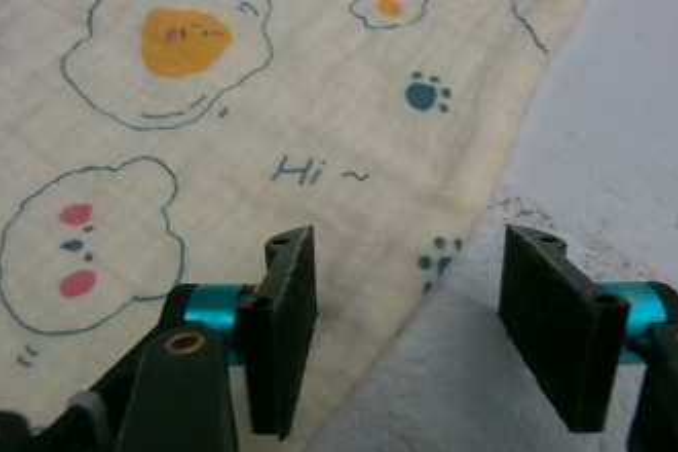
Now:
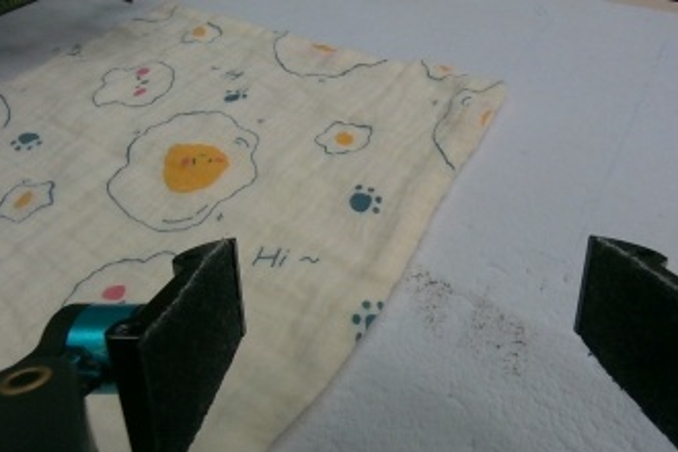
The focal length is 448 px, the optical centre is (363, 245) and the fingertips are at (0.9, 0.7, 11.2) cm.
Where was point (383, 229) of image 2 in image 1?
[456, 135]
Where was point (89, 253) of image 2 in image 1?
[39, 158]
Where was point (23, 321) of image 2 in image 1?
out of view
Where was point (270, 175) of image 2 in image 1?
[290, 56]
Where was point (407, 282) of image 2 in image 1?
[491, 211]
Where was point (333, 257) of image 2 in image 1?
[389, 174]
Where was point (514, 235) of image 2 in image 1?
[635, 149]
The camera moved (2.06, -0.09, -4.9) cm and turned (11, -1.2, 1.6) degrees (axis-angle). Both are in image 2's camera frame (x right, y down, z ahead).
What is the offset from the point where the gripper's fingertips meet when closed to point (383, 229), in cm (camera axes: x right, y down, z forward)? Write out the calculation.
Match in image 1: (456, 135)
Lens distortion: small
With the camera's turn undone = (456, 135) rotated by (-11, 1.2, -1.6) degrees = (461, 220)
Parallax in x = 461 − 383 = 78 px
Pixels from centre = 461 − 363 = 98 px
Depth = (focal length × move right − pixels from centre × move ahead) / parallax = (448 × 2.06 − 98 × (-4.9)) / 78 = (922.88 − (-480.2)) / 78 = 1403.08 / 78 = 18.0 cm
Right of the camera = (x − centre x) × depth / focal length = (383 − 363) × 18.0 / 448 = 0.8 cm
Down from the camera = (y − centre y) × depth / focal length = (229 − 245) × 18.0 / 448 = -0.6 cm
From the fingertips = (right, down, depth) − fingertips = (0.8, -0.6, 18.0) − (0.9, 0.7, 11.2) = (-0.1, -1.3, 6.8) cm
Between the fingers? no
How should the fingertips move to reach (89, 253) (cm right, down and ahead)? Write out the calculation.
Match in image 1: (39, 158)
Lens distortion: small
With the camera's turn undone = (39, 158) rotated by (-11, 1.2, -1.6) degrees = (57, 254)
Parallax in x = 57 − 89 = -32 px
Pixels from centre = 57 − 363 = -306 px
Depth = (focal length × move right − pixels from centre × move ahead) / parallax = (448 × 2.06 − (-306) × (-4.9)) / (-32) = (922.88 − 1499.4) / (-32) = -576.52 / (-32) = 18.0 cm
Right of the camera = (x − centre x) × depth / focal length = (89 − 363) × 18.0 / 448 = -11.0 cm
Down from the camera = (y − centre y) × depth / focal length = (253 − 245) × 18.0 / 448 = 0.3 cm
From the fingertips = (right, down, depth) − fingertips = (-11.0, 0.3, 18.0) − (0.9, 0.7, 11.2) = (-11.9, -0.4, 6.8) cm
Between the fingers? no
